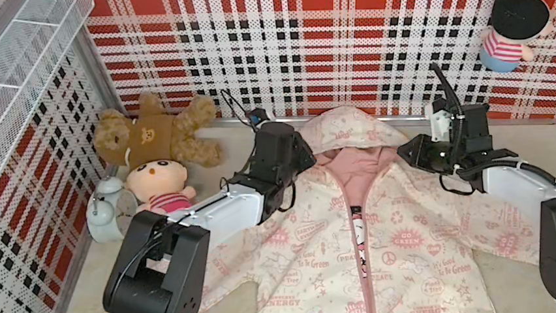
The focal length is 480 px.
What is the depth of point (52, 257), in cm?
97.4
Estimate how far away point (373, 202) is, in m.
1.068
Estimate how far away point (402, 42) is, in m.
1.115
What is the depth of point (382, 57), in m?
1.154
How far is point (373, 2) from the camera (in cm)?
102.9
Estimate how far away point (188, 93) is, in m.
1.208
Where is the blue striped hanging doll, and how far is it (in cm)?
(517, 16), 94.0 cm
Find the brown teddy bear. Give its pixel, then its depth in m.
(153, 134), 1.091 m
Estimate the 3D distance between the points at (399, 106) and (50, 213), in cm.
85.2
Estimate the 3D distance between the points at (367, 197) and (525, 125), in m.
0.496
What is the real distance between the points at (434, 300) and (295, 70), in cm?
62.8
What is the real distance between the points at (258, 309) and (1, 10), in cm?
68.9
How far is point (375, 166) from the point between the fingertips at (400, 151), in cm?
11.3
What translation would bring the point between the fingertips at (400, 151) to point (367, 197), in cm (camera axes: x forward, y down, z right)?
4.1, 9.9, -6.9
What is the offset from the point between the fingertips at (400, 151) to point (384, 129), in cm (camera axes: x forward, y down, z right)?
15.5, -6.1, -1.7
